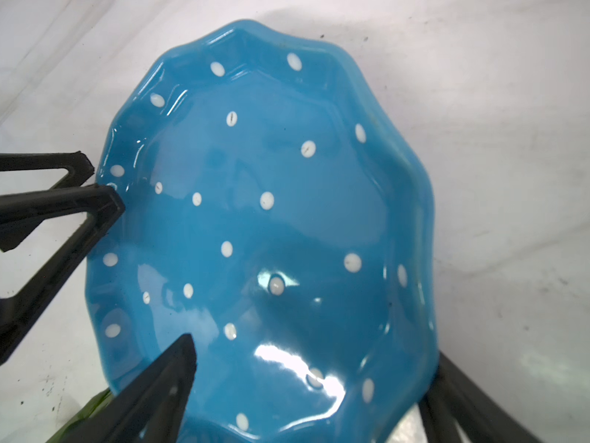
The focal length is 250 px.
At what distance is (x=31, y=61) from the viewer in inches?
9.99

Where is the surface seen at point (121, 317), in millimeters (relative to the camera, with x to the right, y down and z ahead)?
(-104, 54, 154)

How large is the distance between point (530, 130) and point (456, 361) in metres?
0.078

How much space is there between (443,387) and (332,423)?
0.158 feet

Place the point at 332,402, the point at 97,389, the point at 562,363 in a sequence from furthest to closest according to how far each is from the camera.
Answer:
the point at 97,389, the point at 332,402, the point at 562,363

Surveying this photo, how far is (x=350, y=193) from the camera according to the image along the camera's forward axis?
96mm

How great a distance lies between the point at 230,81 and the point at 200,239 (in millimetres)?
76

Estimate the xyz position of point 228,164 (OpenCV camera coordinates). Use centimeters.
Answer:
(-3.3, -2.7, 12.4)

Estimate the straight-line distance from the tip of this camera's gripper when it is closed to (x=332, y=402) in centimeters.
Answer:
2.3

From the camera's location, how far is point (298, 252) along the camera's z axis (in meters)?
0.107

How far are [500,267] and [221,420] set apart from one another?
139mm

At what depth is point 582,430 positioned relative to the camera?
2.96 inches

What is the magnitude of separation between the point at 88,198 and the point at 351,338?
12.9cm

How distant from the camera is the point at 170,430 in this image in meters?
0.083

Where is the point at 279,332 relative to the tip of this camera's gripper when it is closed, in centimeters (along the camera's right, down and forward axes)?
(-1.0, -0.2, 1.4)

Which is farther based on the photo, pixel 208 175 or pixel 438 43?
pixel 208 175

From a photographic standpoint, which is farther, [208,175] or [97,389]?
[97,389]

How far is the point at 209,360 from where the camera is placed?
5.14 inches

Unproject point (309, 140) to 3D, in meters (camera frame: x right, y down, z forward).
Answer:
(0.006, -0.032, 0.104)

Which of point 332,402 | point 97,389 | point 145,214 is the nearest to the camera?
point 332,402

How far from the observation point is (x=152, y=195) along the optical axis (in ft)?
0.488

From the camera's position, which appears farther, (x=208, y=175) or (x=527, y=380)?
(x=208, y=175)

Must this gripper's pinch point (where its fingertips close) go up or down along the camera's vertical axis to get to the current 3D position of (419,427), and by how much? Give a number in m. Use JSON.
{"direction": "down", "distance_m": 0.026}

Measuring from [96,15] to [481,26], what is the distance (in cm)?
27.1

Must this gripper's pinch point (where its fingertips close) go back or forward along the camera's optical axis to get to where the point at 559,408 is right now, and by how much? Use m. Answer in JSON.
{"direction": "back", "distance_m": 0.019}

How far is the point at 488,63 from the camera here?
8.3 centimetres

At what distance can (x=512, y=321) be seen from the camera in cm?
8.2
